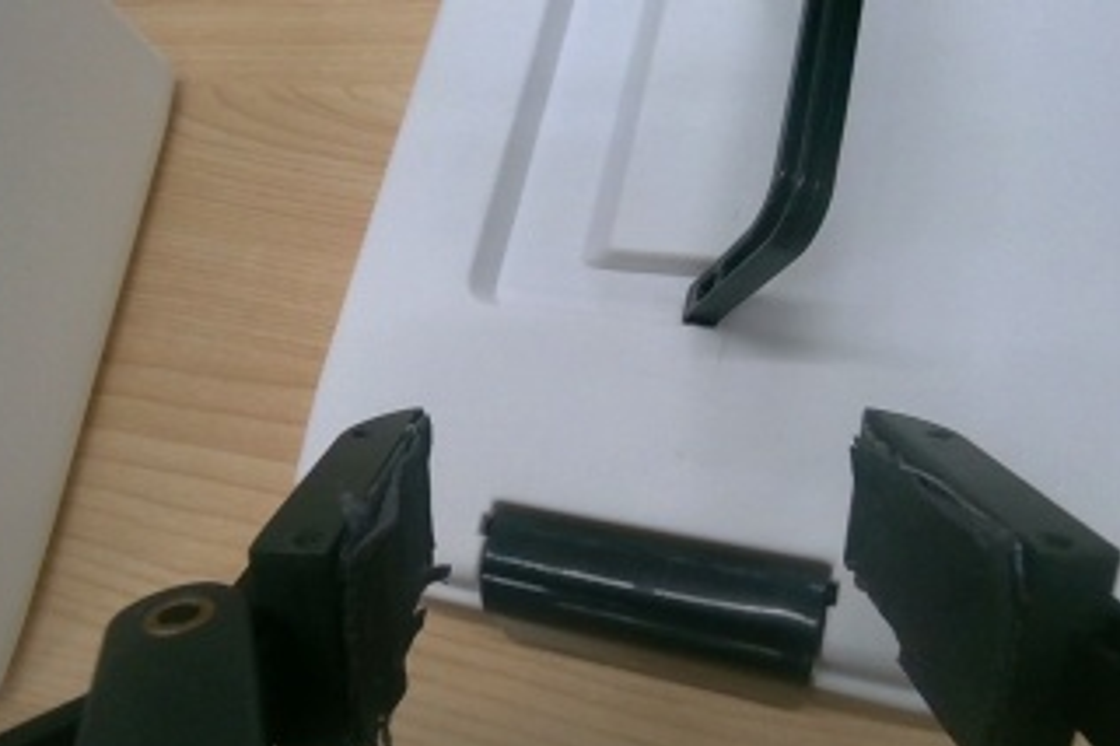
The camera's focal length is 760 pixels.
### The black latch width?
0.022 m

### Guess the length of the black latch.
0.068 m

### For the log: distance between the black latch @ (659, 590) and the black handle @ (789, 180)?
0.077 m

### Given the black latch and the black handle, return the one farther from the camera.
the black latch

